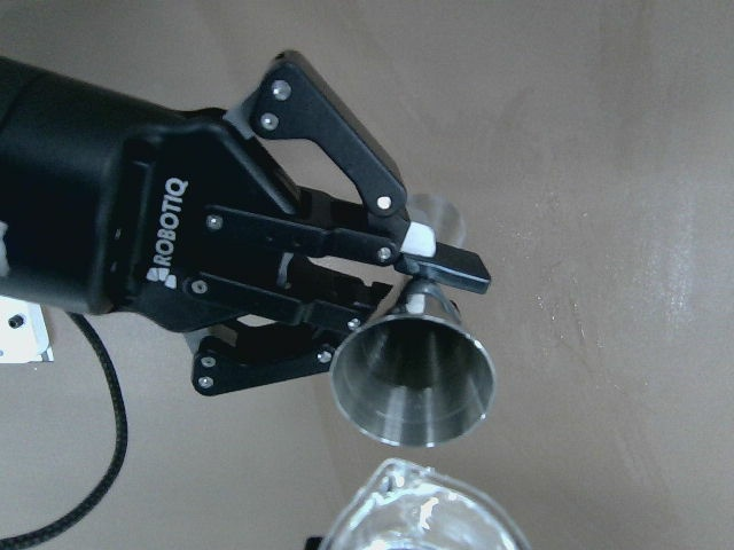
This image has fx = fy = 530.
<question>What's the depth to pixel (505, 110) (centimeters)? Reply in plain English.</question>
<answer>The distance from the camera to pixel (505, 110) is 35.1 centimeters.</answer>
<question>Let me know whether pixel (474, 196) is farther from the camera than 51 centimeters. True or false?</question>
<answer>false</answer>
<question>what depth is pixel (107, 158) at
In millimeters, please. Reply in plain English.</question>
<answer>From the lens, pixel (107, 158) is about 148 millimeters away.</answer>
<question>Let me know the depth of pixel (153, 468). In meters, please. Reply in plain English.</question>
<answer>The camera is separated from pixel (153, 468) by 0.488 meters.</answer>
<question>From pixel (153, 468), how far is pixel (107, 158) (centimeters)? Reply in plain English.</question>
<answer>The 3D distance between pixel (153, 468) and pixel (107, 158) comes to 42.0 centimeters.</answer>
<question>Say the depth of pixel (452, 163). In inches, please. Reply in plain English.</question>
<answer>Along the camera's viewing axis, pixel (452, 163) is 14.4 inches out.</answer>
